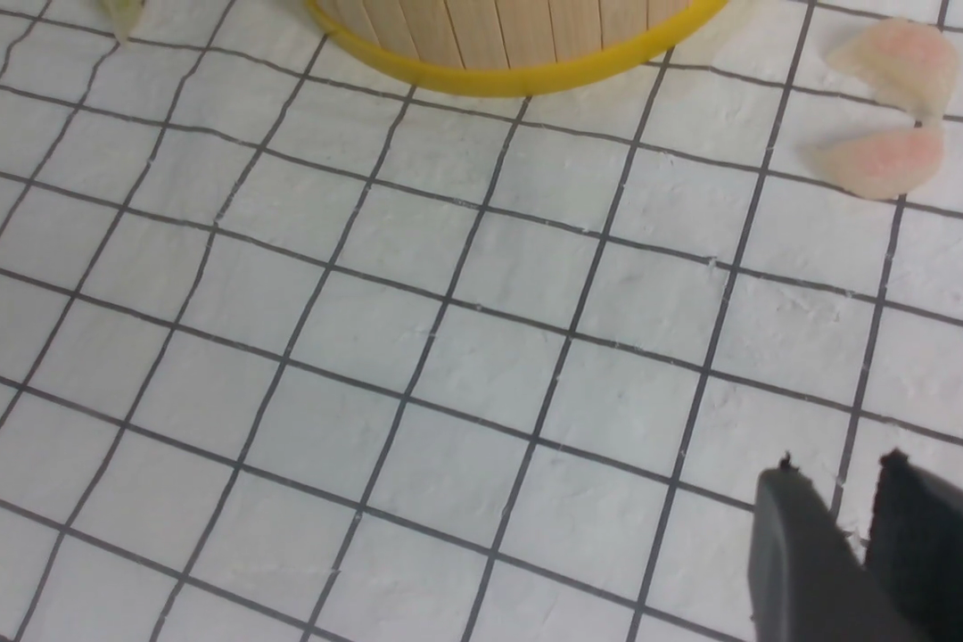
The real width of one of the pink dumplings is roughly 2.6 cm.
